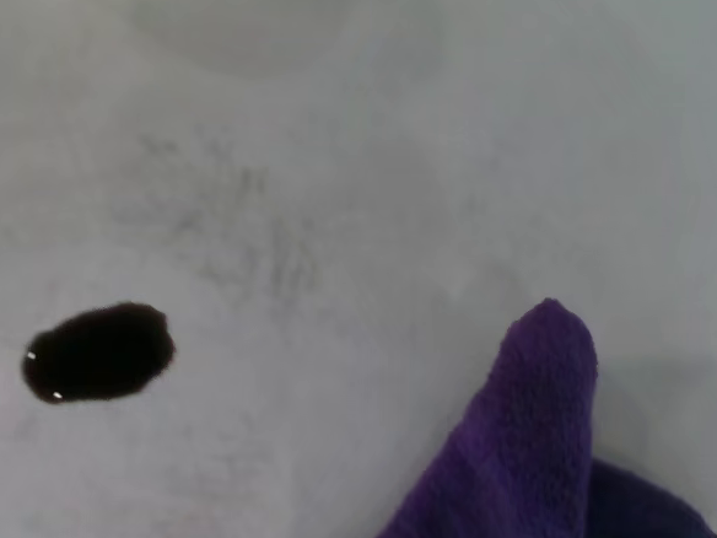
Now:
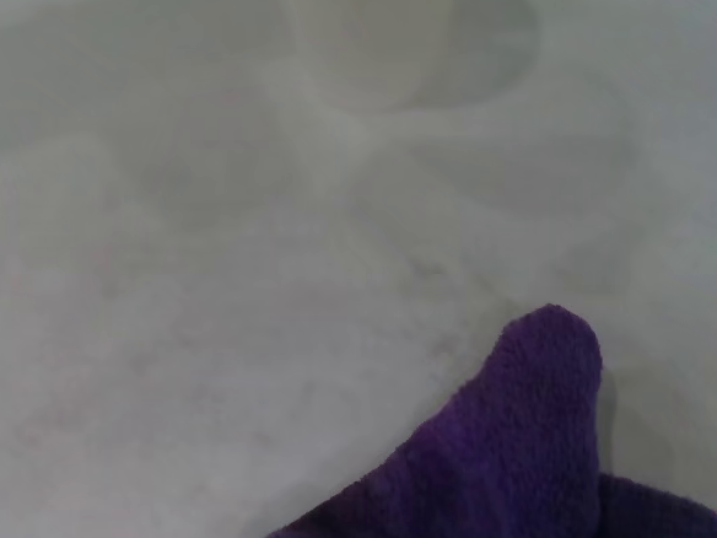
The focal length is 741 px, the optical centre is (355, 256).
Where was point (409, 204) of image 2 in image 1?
[140, 96]
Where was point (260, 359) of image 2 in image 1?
out of view
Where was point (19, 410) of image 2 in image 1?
out of view
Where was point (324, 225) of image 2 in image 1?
[51, 127]
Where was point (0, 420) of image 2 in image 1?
out of view
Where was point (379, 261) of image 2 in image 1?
[115, 159]
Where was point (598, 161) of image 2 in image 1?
[325, 35]
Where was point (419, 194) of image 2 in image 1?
[150, 84]
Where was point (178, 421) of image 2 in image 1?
out of view
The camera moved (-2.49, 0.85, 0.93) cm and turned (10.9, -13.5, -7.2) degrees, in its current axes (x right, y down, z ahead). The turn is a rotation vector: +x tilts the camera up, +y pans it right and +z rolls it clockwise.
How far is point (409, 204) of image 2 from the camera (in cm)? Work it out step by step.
Match in image 1: (140, 96)
Lens distortion: small
With the camera's turn undone = (140, 96) rotated by (-10.9, 13.5, 7.2) degrees = (335, 229)
Disparity in x = 335 - 409 = -74 px
Pixels from centre = 335 - 355 = -20 px
Depth = (focal length × move right - pixels from centre × move ahead) / disparity = (741 × (-2.49) - (-20) × 0.93) / (-74) = (-1845.09 - (-18.6)) / (-74) = -1826.49 / (-74) = 24.7 cm
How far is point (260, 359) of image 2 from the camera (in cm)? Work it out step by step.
Match in image 1: out of view, so can't triangulate
Depth ≈ 22.7 cm
